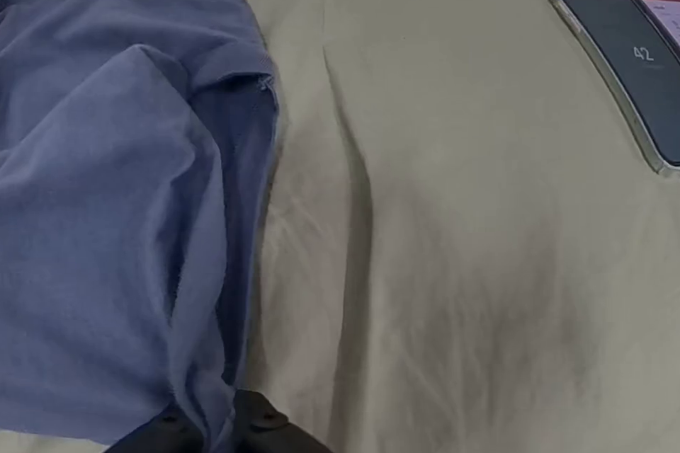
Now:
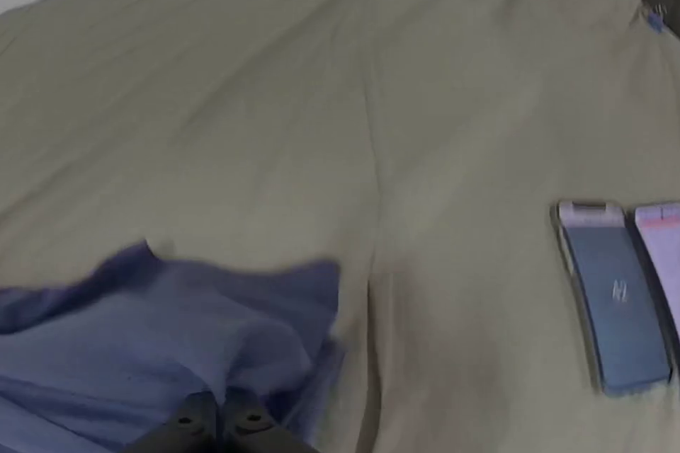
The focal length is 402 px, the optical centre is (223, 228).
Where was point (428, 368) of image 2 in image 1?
[426, 134]
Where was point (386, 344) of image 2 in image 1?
[361, 112]
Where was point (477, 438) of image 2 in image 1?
[521, 221]
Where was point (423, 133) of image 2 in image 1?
out of view
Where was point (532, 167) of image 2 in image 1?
out of view
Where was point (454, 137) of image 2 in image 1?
out of view
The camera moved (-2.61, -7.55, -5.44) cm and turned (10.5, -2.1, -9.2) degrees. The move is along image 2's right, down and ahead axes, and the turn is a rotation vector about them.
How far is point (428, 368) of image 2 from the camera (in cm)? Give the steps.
Same point in image 1: (426, 134)
Lens distortion: too large to triangulate
Estimated depth ≈ 19.8 cm
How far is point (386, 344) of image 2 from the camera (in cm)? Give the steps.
Same point in image 1: (361, 112)
Lens distortion: too large to triangulate
Estimated depth ≈ 21.2 cm
